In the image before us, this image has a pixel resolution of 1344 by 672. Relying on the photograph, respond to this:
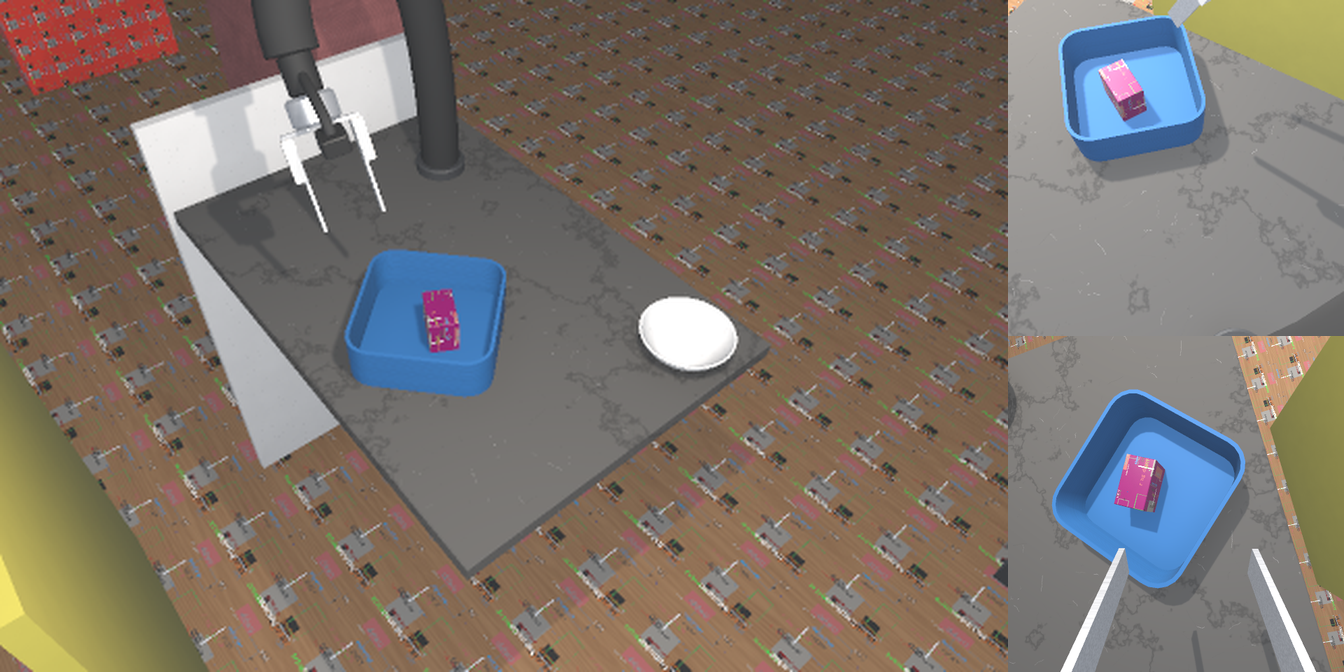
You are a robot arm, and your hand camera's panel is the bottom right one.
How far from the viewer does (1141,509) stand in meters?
0.271

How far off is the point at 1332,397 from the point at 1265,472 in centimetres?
50.3

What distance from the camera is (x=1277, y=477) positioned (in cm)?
106.4

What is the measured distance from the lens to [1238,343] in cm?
115.1

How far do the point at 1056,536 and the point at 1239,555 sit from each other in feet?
1.007

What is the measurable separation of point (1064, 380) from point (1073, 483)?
0.215 metres

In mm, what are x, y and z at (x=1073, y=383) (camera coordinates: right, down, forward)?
(-183, -218, 371)

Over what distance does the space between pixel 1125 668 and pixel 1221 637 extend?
0.161 m

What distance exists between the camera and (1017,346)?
55.55 inches

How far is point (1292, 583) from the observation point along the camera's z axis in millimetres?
286

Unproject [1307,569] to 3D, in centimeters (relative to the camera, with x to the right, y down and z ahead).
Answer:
(67.8, 33.7, 100.6)

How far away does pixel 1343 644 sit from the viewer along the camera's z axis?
95.6 cm

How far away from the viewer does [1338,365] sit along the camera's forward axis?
52.9 centimetres

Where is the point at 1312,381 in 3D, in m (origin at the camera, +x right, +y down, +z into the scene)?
(0.451, -0.407, 0.649)

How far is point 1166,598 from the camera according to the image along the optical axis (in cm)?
31.6

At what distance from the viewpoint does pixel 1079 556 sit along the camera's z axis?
0.346m
